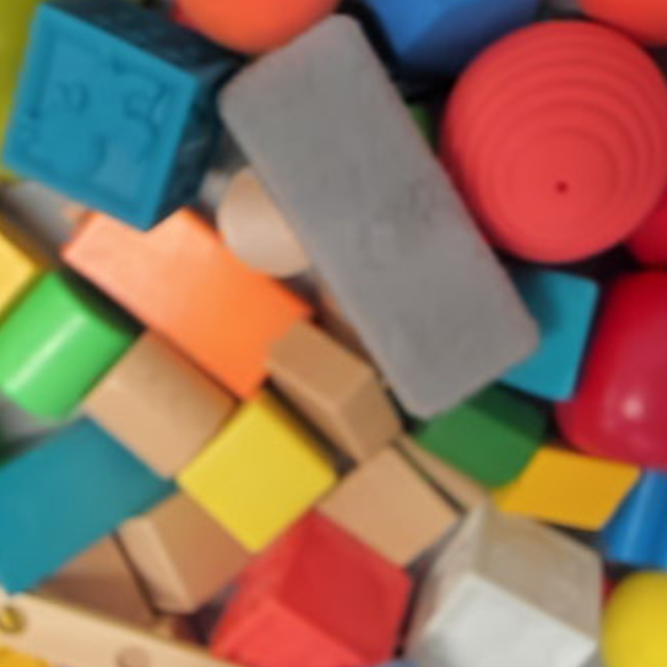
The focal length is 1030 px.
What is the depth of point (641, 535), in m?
0.42
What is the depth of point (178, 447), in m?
0.40
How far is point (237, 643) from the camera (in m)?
0.40
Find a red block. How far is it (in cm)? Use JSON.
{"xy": [315, 612], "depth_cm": 39.4}
